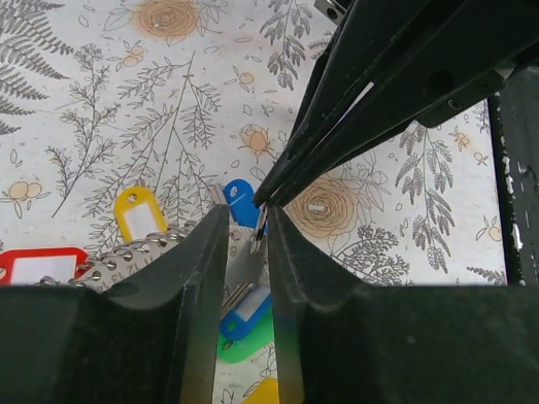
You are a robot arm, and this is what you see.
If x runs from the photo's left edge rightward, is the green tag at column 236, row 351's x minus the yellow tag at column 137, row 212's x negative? no
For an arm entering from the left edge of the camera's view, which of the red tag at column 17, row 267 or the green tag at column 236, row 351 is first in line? the red tag
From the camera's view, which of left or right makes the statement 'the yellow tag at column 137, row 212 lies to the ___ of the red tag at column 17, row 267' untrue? left
